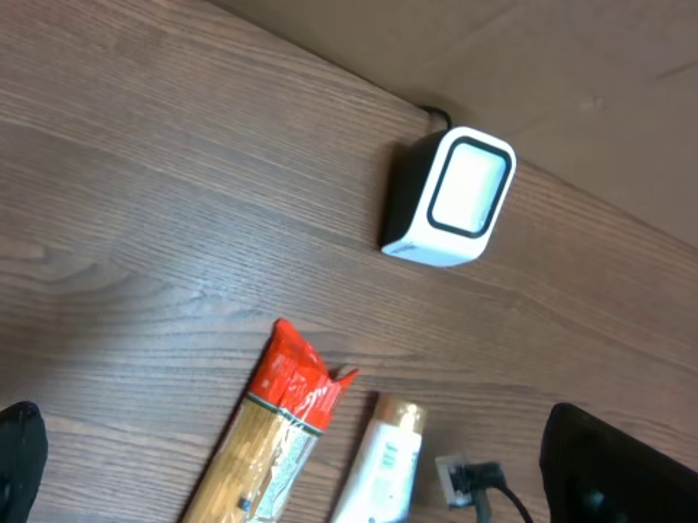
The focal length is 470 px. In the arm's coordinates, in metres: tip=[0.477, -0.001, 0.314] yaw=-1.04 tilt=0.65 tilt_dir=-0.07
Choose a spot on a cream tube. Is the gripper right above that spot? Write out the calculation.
Cream tube: at (378, 485)
Where the gripper would land: (128, 326)
Error right in the image ≈ 0.219 m
Error up in the image ≈ -0.146 m
Image right, in the arm's axes = (cos(yaw), sin(yaw)) = (cos(-1.04), sin(-1.04)) = (0.506, -0.862)
Image up, in the arm's axes = (-sin(yaw), cos(yaw)) = (0.862, 0.506)
Move = error right * image right + error up * image up = 0.219 * (0.506, -0.862) + (-0.146) * (0.862, 0.506) = (-0.015, -0.263) m
Goal = tip + move = (0.477, -0.001) + (-0.015, -0.263) = (0.462, -0.264) m
Distance to move = sqrt((-0.015)^2 + (-0.263)^2) = 0.263 m
Lined up (within 0.02 m)? 0.263 >= 0.02, so no
